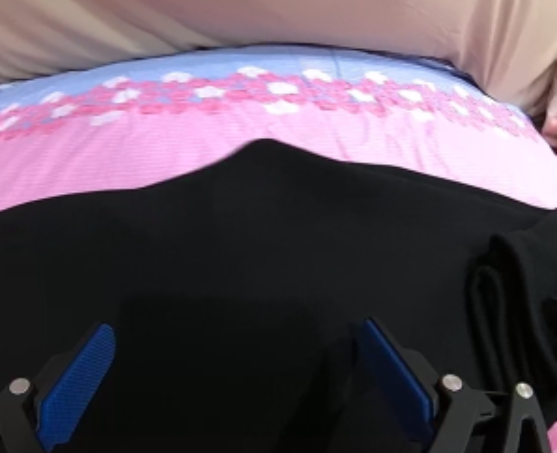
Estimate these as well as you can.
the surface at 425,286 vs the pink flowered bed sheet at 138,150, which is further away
pink flowered bed sheet at 138,150

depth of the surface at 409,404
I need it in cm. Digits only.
7.2

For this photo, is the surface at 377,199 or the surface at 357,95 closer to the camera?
surface at 377,199

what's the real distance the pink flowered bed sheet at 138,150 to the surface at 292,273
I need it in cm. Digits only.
17.3

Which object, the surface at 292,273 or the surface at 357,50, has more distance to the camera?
surface at 357,50

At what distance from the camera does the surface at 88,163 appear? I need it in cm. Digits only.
21.8

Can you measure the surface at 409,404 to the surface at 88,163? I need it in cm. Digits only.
27.2

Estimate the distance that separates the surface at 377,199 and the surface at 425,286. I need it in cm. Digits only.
6.6

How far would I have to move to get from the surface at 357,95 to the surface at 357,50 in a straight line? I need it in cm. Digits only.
17.9

